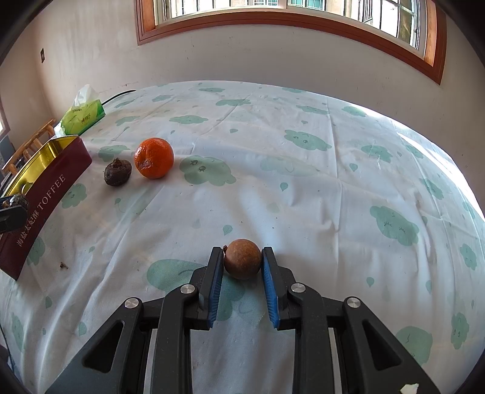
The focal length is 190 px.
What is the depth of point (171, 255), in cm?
13.0
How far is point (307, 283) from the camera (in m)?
0.114
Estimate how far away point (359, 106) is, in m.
0.355
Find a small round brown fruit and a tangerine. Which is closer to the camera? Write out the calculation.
Small round brown fruit: at (243, 253), depth ~ 10.9 cm
Tangerine: at (154, 155), depth ~ 16.2 cm
Depths: 10.9 < 16.2
Closer: small round brown fruit
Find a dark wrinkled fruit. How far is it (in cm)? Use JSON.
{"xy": [117, 171], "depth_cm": 17.0}
